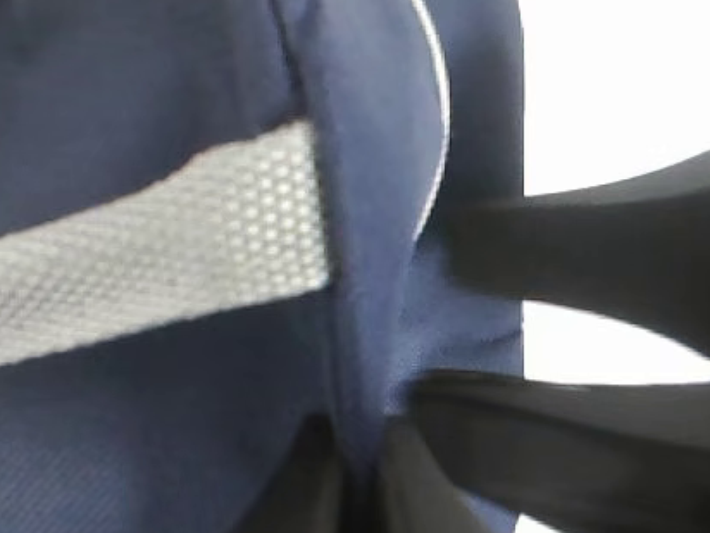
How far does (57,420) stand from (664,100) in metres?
0.588

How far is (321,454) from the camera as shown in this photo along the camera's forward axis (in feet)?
0.338

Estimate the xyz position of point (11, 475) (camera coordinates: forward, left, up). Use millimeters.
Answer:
(120, 49, -30)

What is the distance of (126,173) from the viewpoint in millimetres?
111

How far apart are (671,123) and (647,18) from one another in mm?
79

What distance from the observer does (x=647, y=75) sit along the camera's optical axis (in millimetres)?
608

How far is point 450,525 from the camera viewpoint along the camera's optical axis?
87mm

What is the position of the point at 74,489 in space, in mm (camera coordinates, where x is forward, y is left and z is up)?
(122, 40, -32)

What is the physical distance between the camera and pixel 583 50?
0.559m

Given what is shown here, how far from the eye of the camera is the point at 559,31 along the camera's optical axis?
21.39 inches

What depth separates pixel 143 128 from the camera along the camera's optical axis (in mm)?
111

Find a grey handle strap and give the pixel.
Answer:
(50,278)

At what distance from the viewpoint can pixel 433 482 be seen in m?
0.097
